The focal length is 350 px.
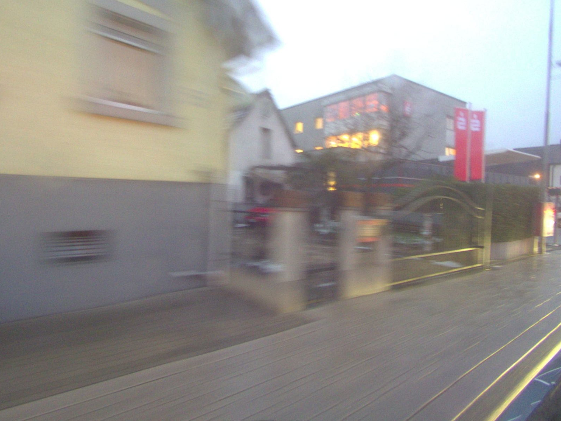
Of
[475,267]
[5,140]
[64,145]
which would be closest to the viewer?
[5,140]

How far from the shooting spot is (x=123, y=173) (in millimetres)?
4487

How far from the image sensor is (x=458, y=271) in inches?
313

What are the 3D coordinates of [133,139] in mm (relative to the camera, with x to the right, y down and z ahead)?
(-1968, -913, 4549)

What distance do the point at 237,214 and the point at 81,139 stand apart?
235 centimetres

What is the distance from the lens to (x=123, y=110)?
4377mm

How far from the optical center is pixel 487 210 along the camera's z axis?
903 cm

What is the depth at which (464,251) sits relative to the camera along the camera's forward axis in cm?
897

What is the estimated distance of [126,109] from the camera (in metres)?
4.39

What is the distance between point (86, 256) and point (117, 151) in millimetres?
1328

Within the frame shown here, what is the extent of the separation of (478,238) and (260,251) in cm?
645

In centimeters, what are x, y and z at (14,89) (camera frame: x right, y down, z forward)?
(-285, -124, 359)

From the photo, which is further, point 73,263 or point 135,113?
point 135,113

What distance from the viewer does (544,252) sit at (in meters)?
11.6

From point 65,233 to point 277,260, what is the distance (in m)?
4.48

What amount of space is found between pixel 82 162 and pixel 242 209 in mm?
2260

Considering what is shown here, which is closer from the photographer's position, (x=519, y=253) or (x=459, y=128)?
(x=519, y=253)

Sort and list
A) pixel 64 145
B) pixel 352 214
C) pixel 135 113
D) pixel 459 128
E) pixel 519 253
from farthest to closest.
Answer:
pixel 459 128 > pixel 519 253 > pixel 352 214 > pixel 135 113 > pixel 64 145

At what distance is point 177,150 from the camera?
501cm

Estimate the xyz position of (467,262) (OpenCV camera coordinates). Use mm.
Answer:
(4643, 1245, 8888)

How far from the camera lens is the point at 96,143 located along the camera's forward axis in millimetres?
4219

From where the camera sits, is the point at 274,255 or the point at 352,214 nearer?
the point at 352,214

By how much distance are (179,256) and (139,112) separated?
1.98 m
